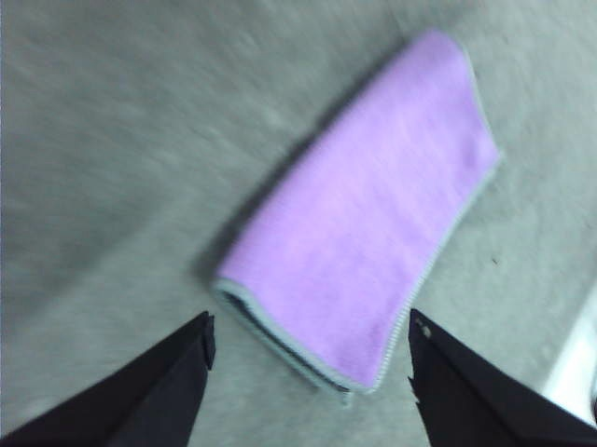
[INFO] the cloth @ (373, 223) observed depth: 28.2 centimetres
[INFO] depth of the point at (432, 74): 30.4 centimetres
[INFO] the point at (333, 343) camera range: 25.6 centimetres
[INFO] camera distance difference the point at (510, 128) vs the point at (201, 414): 13.8 centimetres
[INFO] the point at (87, 305) z distance from camera: 20.4 centimetres
[INFO] the point at (294, 227) depth (from camera): 24.2 centimetres
[INFO] the point at (195, 214) camera range: 23.1 centimetres
